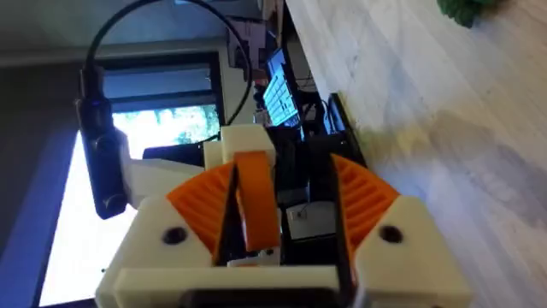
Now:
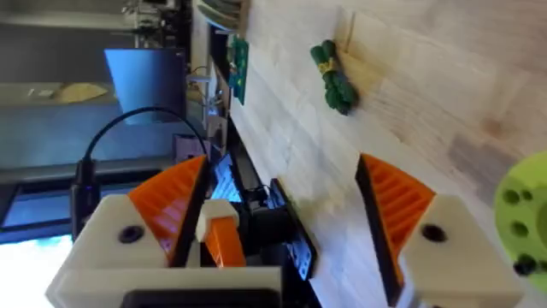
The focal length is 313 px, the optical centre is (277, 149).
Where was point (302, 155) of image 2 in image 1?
[377, 73]
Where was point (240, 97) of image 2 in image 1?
out of view
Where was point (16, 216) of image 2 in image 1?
hidden
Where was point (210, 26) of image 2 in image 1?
out of view
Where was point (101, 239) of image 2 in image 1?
on the gripper
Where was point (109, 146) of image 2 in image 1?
[163, 25]
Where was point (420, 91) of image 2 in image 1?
out of view
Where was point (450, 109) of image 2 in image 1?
out of view
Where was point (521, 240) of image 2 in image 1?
out of view
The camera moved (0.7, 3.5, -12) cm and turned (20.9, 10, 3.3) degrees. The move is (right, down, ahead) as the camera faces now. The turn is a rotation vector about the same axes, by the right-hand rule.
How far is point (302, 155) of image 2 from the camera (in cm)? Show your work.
Match in image 1: (377, 73)
Lens distortion: small
Without the rotation = (377, 73) rotated by (-20.9, -10, -3.3) degrees = (316, 186)
Disparity in y = 186 − 155 = 31 px
Pixels from centre = 186 − 149 = 37 px
Depth = (focal length × move down − pixels from centre × move ahead) / disparity = (313 × 3.5 − 37 × (-12)) / 31 = (1095.5 − (-444)) / 31 = 1539.5 / 31 = 49.7 cm
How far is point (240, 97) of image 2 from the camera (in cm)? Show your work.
Match in image 1: out of view, so can't triangulate
Depth by eye ≈ 84.1 cm
